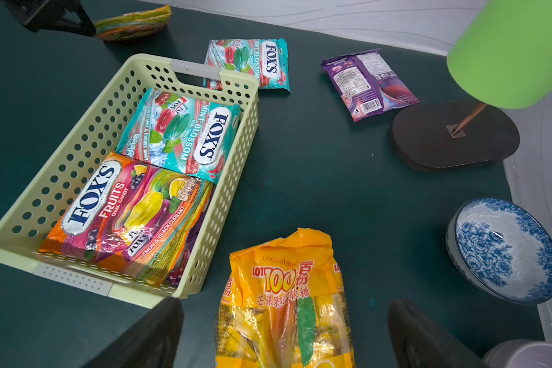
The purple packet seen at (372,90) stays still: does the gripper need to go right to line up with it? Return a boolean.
true
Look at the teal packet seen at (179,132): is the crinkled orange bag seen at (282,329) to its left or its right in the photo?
right
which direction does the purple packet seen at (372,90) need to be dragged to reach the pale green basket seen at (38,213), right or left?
left
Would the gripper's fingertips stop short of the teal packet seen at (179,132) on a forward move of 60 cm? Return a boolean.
false
